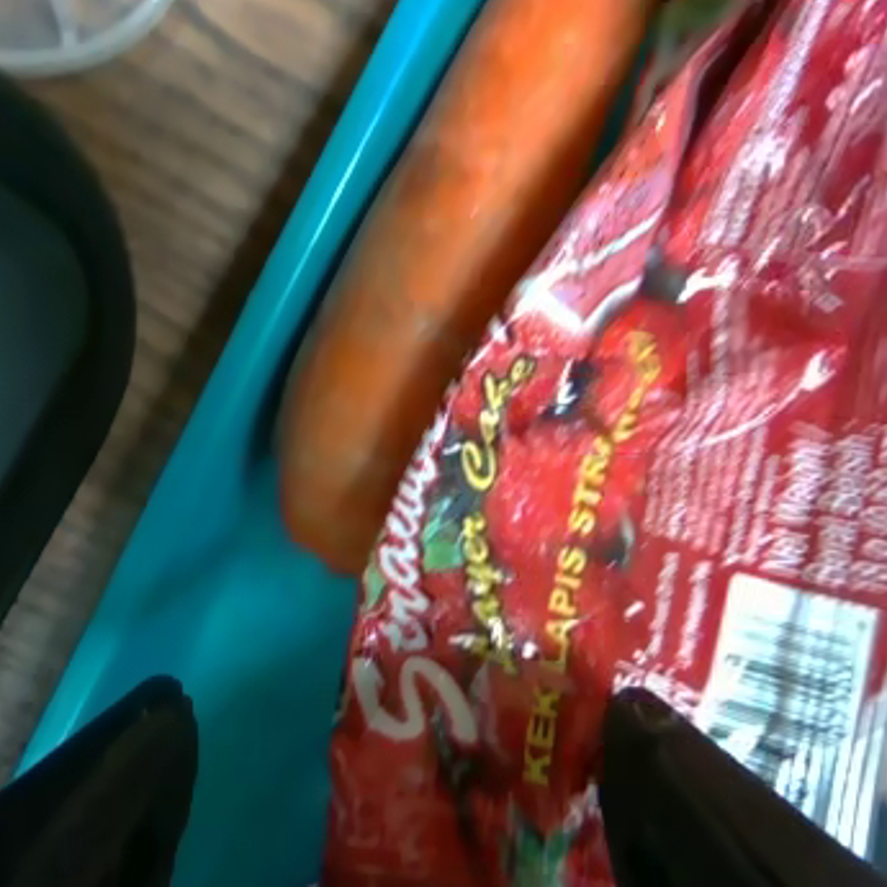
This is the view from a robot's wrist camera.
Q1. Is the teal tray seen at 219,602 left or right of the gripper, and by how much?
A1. The left/right displacement of the teal tray seen at 219,602 relative to the tool tip is 3 centimetres left.

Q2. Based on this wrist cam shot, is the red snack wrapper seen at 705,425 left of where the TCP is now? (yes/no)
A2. No.

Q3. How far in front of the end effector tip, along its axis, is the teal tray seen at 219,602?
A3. The remaining forward travel before the fingers are even with the teal tray seen at 219,602 is 3 centimetres.

